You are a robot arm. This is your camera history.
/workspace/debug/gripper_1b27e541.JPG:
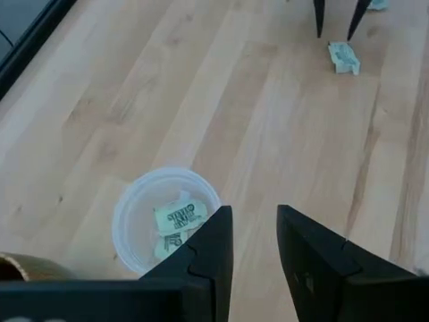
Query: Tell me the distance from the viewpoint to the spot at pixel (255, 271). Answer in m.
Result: 0.296
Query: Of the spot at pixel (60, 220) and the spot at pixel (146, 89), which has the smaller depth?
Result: spot at pixel (60, 220)
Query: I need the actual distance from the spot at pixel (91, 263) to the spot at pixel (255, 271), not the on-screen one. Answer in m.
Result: 0.178
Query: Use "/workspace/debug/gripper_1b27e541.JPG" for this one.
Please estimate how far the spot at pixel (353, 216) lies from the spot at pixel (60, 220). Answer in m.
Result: 0.333
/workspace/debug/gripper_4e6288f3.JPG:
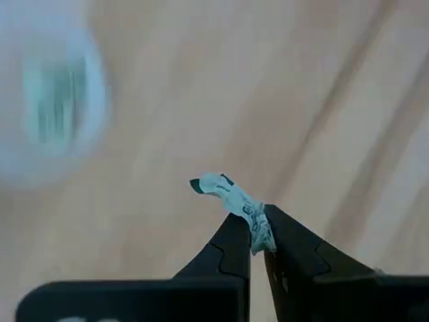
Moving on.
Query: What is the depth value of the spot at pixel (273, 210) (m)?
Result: 0.099
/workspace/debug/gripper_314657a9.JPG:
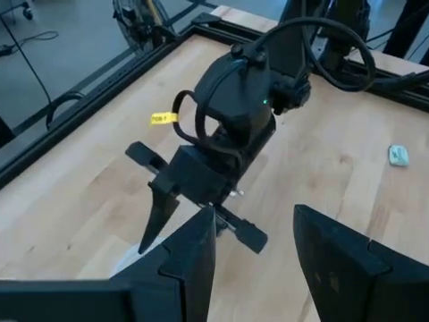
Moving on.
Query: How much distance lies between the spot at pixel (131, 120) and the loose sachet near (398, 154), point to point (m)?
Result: 0.512
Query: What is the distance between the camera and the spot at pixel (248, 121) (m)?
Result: 0.262
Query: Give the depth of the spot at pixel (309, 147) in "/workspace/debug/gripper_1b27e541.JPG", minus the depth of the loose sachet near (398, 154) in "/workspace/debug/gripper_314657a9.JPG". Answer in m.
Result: -0.179
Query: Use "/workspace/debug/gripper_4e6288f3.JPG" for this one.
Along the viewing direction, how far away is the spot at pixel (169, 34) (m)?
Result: 0.222
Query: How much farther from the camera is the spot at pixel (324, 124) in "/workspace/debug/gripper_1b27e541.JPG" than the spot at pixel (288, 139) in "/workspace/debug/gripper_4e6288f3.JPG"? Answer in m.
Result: 0.136
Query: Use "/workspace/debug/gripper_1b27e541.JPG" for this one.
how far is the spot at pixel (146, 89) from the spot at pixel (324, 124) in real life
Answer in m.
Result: 0.241
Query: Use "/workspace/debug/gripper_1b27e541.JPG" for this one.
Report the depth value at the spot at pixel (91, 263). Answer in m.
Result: 0.319
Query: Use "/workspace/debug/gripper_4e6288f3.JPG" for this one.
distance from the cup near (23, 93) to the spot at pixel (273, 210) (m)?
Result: 0.224
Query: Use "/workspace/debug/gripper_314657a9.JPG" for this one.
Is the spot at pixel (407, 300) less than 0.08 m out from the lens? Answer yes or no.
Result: yes
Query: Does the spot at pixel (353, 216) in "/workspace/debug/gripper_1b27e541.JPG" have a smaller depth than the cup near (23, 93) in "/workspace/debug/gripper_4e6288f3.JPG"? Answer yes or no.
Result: no
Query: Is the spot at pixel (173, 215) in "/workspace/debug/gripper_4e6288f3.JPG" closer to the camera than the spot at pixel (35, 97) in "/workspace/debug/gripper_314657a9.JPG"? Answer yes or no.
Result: yes
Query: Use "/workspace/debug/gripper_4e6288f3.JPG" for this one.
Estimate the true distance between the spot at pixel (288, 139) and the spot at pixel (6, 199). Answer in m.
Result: 0.224
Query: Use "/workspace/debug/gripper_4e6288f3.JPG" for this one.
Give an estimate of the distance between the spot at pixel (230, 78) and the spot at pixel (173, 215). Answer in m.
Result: 0.112
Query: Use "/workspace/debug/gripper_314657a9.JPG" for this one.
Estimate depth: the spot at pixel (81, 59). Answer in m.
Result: 2.261
